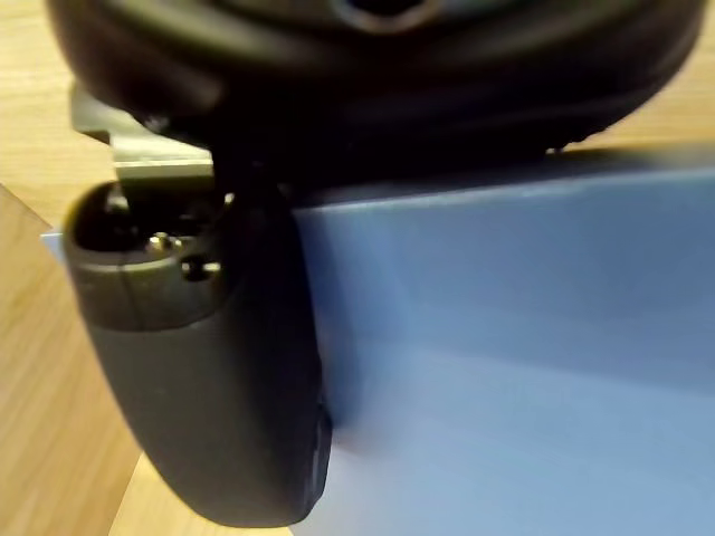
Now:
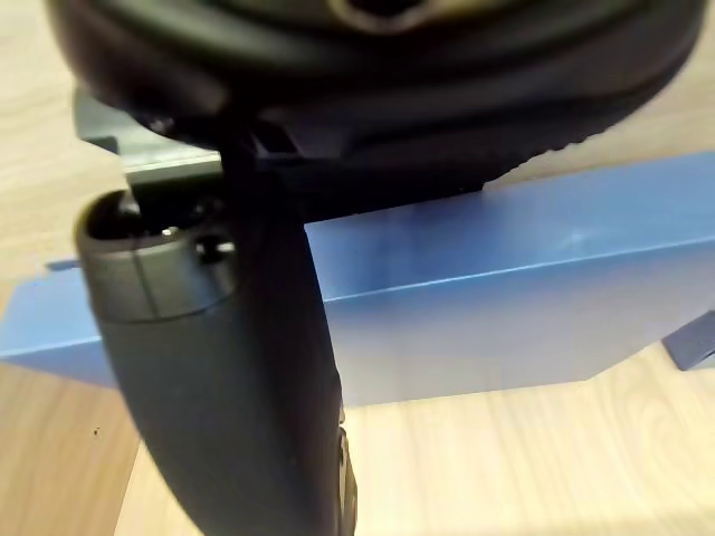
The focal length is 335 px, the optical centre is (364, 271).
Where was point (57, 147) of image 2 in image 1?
hidden
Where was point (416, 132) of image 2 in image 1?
on the gripper
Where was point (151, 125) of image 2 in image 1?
on the gripper
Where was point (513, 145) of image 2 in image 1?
on the gripper
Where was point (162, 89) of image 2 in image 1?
on the gripper
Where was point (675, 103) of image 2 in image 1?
out of view
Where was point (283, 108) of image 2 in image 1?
on the gripper
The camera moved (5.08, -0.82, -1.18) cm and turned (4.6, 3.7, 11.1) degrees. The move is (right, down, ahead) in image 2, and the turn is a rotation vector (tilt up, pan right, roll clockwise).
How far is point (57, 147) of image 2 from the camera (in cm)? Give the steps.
In image 1: hidden, so can't triangulate
Depth: about 14.4 cm
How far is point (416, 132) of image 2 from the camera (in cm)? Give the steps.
In image 1: it moves with the camera, so can't triangulate
Depth: about 5.0 cm
